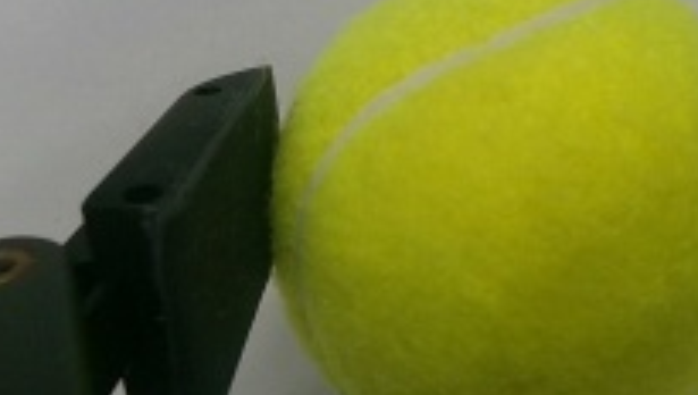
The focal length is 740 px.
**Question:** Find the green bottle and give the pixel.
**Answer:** green bottle not visible

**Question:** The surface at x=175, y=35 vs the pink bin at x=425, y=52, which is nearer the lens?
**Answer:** not found

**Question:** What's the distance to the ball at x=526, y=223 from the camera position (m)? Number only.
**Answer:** 0.066

